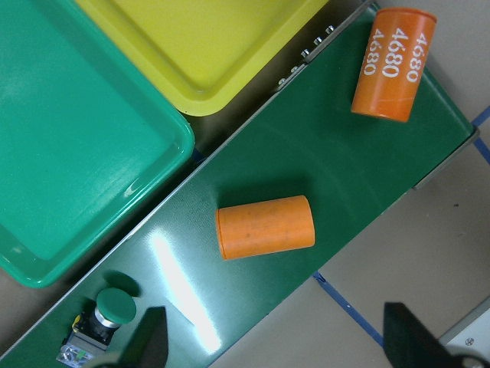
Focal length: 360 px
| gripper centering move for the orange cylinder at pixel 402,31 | Right 107 mm and up 161 mm |
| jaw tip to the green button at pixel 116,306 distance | 225 mm |
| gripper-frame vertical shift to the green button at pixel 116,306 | Down 75 mm |
